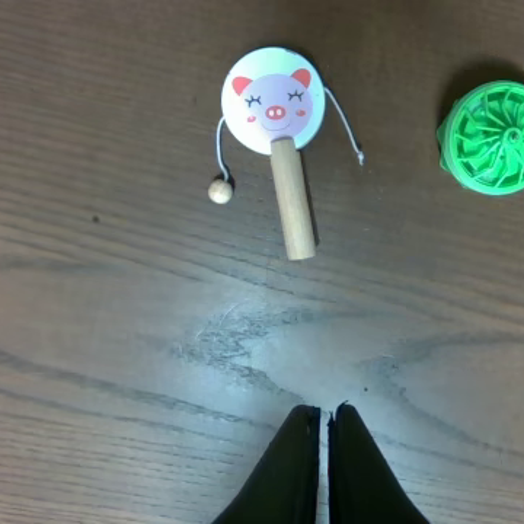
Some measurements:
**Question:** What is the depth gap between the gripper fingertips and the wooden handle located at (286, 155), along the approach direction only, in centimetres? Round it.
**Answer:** Looks like 16 centimetres.

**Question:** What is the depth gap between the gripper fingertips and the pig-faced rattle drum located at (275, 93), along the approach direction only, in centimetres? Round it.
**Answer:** Looks like 17 centimetres.

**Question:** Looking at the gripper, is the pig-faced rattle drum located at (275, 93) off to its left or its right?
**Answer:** Easy: left.

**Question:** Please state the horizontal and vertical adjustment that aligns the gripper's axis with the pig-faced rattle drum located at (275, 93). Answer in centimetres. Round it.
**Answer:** You'd move 2 centimetres left and 5 centimetres up.

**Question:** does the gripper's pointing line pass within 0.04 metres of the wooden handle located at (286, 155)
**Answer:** Yes

